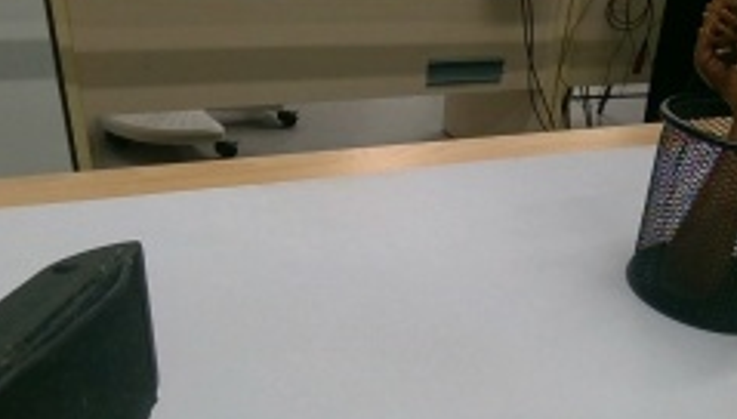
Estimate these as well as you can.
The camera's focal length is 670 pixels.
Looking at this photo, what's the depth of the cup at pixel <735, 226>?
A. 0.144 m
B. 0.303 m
B
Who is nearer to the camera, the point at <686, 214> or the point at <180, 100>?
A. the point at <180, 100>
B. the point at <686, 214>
B
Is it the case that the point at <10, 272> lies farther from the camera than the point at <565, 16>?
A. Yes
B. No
B
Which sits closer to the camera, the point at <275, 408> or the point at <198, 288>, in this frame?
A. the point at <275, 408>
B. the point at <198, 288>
A
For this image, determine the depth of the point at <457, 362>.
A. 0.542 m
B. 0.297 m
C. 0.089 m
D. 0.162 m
B
